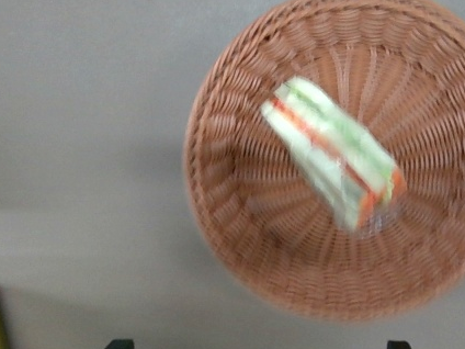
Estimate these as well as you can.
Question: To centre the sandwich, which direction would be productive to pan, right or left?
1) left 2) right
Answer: 2) right

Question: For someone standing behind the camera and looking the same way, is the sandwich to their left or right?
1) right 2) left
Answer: 1) right

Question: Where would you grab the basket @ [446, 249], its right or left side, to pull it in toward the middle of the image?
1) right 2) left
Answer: 2) left

